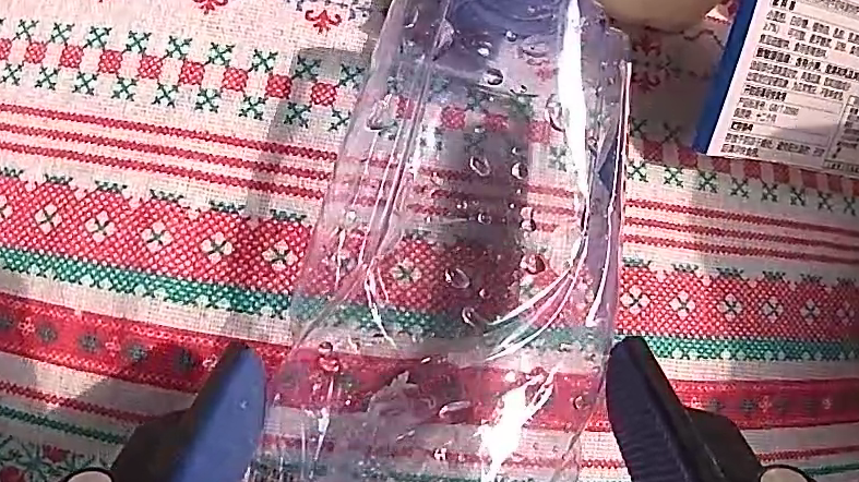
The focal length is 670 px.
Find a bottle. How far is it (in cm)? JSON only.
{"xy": [439, 373], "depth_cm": 10.6}
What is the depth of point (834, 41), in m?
0.152
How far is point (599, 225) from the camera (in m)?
0.119
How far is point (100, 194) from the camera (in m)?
0.145
